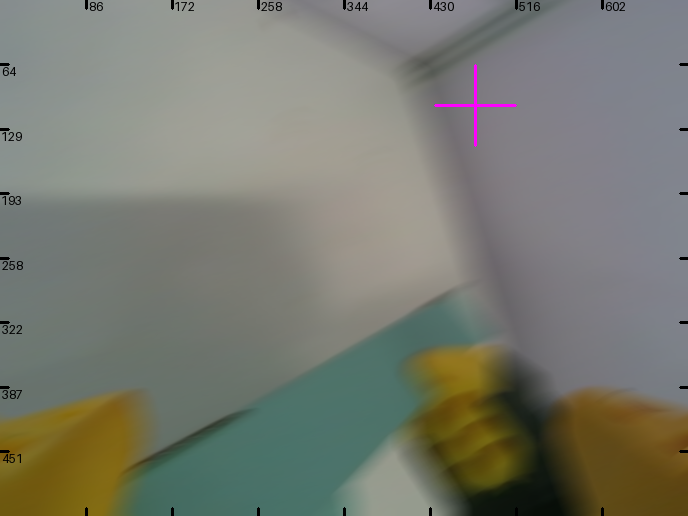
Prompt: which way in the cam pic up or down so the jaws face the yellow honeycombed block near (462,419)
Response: Down

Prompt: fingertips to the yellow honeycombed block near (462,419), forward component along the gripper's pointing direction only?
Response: About 4.8 cm

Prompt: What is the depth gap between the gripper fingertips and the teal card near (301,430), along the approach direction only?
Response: About 2.6 cm

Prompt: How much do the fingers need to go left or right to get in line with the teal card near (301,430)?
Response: 1.5 cm to the left

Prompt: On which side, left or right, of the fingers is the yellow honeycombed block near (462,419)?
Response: Right

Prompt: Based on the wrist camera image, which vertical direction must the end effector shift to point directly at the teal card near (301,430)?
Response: Down

